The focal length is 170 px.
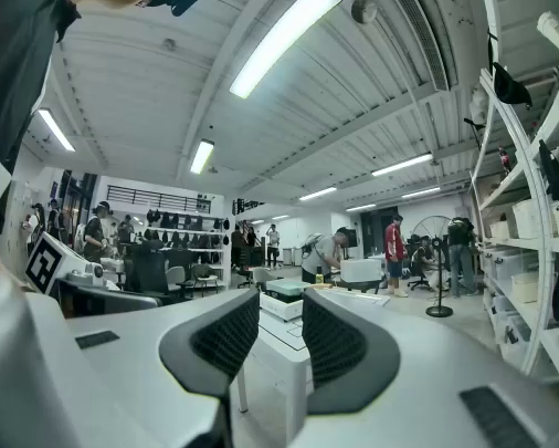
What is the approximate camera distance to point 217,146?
2777 millimetres

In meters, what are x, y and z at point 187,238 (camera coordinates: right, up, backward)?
(-2.093, -0.352, -3.523)

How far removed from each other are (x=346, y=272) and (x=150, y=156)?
4.149 metres

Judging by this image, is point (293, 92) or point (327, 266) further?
point (327, 266)

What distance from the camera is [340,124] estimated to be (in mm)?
2203

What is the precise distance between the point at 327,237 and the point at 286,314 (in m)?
1.921

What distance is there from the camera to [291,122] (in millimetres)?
2210

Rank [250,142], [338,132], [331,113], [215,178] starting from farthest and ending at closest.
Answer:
[215,178], [250,142], [338,132], [331,113]

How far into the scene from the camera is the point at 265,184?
14.697ft

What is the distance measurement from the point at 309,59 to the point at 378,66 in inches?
30.47

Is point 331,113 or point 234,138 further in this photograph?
point 234,138

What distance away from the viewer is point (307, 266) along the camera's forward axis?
2.569 m

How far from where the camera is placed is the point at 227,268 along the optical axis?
13.875ft

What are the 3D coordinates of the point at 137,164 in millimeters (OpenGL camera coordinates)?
(-3312, 1308, -3027)

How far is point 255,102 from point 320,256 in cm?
233.7

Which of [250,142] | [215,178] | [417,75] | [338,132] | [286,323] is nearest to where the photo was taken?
[286,323]

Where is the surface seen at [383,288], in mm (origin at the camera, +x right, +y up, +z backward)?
(2363, -1509, -3331)

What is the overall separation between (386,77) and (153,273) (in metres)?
3.748

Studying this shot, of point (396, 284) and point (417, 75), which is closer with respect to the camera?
point (417, 75)

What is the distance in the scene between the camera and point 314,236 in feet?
8.646

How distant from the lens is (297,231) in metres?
4.878

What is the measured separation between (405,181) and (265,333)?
17.562ft

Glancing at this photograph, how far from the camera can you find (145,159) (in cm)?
289.9
